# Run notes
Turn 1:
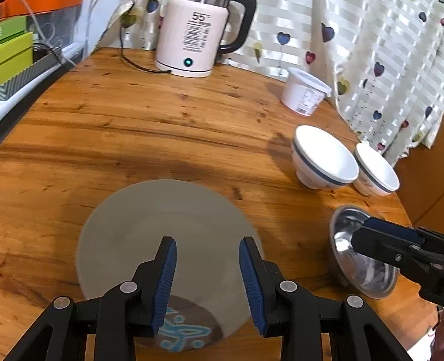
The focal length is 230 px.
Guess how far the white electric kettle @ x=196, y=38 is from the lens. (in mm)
411 mm.

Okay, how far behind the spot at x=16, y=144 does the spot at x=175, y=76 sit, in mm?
247 mm.

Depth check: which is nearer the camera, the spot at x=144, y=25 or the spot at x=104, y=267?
The spot at x=104, y=267.

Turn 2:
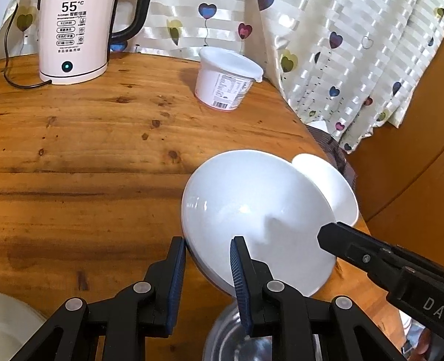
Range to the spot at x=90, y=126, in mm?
265 mm.

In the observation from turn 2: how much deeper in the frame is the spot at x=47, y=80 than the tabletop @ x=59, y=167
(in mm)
72 mm.

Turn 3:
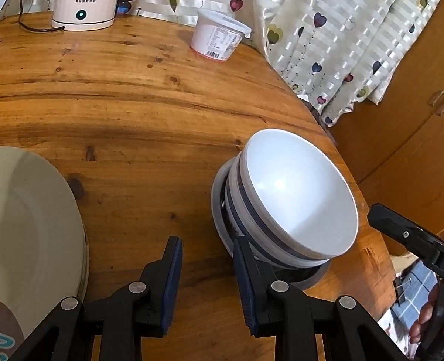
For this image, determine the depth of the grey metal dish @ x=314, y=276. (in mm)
158 mm.

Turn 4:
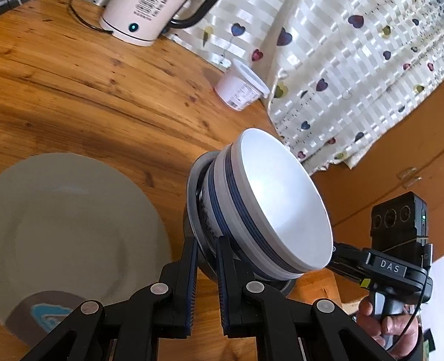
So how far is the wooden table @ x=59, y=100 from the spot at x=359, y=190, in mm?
1189 mm.

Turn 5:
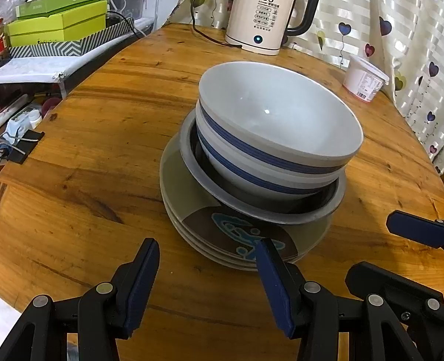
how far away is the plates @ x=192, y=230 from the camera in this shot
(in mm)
139 mm.

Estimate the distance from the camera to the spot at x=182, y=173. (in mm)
166 mm.

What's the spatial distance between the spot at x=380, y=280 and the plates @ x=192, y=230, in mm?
112 mm.

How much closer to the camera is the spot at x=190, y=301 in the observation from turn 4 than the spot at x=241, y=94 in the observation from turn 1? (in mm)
412 mm.

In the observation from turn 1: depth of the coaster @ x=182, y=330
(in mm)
127 mm.

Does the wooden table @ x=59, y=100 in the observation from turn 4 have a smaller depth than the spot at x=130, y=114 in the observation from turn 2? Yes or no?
Yes.

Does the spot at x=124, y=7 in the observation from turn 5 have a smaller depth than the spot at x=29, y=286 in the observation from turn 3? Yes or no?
No.

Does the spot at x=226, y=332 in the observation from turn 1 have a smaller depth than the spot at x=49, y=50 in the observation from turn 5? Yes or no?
Yes.

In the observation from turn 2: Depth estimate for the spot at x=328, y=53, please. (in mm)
657 mm.

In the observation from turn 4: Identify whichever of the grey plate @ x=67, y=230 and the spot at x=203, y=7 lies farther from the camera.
The spot at x=203, y=7.

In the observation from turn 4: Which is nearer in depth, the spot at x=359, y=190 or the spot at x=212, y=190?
The spot at x=212, y=190.

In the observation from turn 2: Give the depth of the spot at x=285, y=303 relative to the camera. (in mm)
68 mm.

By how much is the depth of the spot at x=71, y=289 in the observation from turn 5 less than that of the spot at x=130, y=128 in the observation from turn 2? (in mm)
165 mm.

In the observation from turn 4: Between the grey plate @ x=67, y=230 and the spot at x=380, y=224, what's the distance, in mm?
327 mm.

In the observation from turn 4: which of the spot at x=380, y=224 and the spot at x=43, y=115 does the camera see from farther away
The spot at x=380, y=224.

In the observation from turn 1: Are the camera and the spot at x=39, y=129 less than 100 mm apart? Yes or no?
No.

